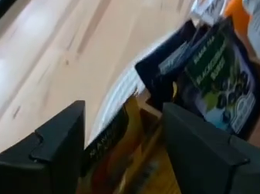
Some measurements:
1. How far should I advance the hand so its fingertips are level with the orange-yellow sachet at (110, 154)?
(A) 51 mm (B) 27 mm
(B) 27 mm
